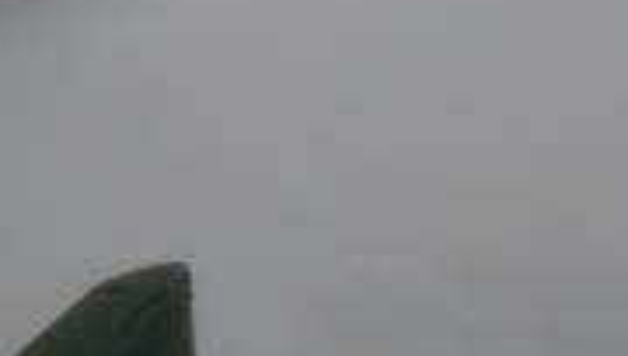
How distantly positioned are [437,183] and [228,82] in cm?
9.9

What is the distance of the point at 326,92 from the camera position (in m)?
0.302

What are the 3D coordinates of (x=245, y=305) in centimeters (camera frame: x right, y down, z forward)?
(-2.0, 3.9, 23.4)

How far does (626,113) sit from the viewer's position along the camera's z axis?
27.8cm

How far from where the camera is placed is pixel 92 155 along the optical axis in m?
0.289

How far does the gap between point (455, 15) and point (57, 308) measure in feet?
0.658

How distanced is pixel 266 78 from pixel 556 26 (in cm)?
12.4

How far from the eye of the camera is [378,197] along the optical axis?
0.261m

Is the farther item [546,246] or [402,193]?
[402,193]

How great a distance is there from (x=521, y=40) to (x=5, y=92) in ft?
0.685

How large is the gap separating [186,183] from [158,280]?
0.184 metres

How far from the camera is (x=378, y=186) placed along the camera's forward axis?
0.867ft

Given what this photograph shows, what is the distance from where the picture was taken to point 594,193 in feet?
0.826

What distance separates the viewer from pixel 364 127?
0.286 meters

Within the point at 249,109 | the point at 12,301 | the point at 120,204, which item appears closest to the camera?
the point at 12,301

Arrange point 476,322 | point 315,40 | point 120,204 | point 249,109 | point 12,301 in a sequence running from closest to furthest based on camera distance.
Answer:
point 476,322
point 12,301
point 120,204
point 249,109
point 315,40

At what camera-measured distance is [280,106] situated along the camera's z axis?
0.299m

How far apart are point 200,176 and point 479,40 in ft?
0.428

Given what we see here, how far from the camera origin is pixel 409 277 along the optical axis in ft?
0.772

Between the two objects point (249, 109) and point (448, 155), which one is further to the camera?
point (249, 109)

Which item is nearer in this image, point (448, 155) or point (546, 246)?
point (546, 246)

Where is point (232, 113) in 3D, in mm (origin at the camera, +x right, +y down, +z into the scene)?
(-30, -24, 298)

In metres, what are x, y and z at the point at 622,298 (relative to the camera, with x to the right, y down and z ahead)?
(0.094, 0.036, 0.221)
